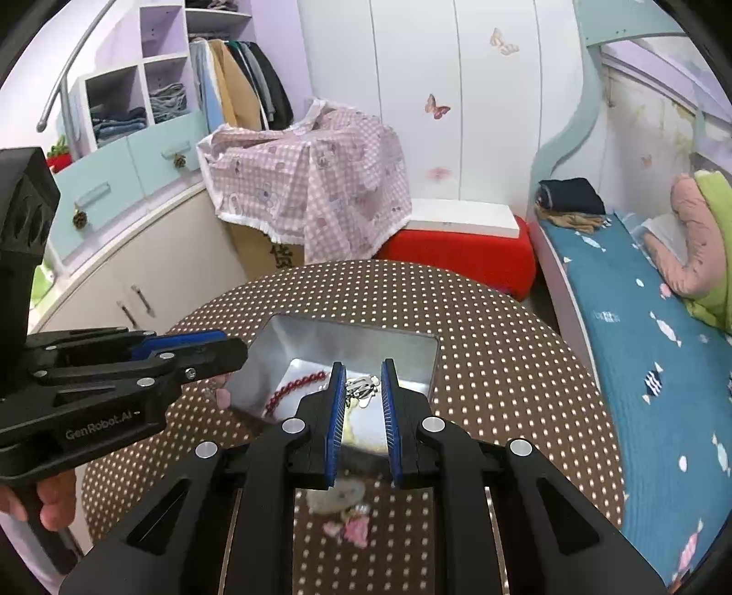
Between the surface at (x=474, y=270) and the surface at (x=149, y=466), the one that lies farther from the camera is the surface at (x=474, y=270).
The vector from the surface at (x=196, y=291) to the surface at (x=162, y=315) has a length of 6.8 in.
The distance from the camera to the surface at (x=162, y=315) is 30.0 in.
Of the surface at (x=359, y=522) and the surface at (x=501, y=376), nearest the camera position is the surface at (x=359, y=522).
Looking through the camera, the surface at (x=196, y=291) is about 35.5 in away.
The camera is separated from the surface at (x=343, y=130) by 33.7 in.
